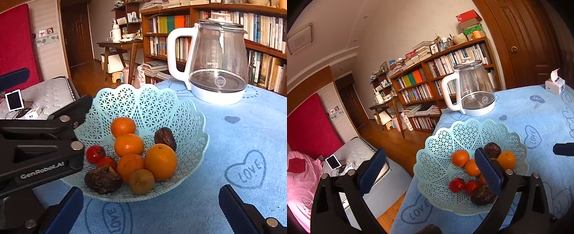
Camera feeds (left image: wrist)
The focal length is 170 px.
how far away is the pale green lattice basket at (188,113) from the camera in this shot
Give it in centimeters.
25.2 cm.

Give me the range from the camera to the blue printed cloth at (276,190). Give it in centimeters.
15.7 cm.

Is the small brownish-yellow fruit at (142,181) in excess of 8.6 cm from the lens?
Yep.

